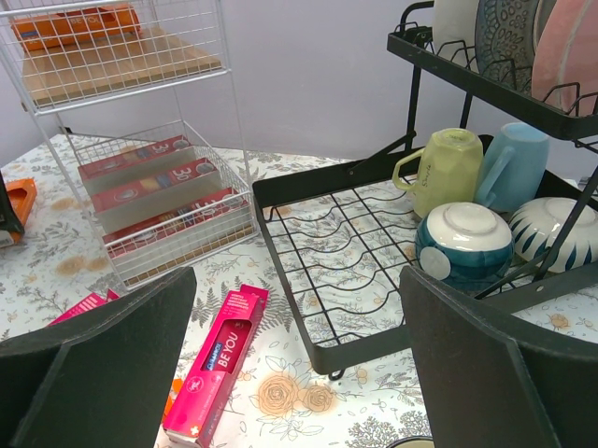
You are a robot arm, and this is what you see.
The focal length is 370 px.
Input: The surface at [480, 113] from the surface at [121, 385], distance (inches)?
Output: 26.4 in
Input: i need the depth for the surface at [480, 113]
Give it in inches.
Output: 24.1 in
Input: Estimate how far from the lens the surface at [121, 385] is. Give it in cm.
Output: 8.9 cm
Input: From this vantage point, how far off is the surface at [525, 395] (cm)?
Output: 6.6 cm
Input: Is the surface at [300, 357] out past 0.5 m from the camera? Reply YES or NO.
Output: NO
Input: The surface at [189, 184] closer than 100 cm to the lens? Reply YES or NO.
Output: YES
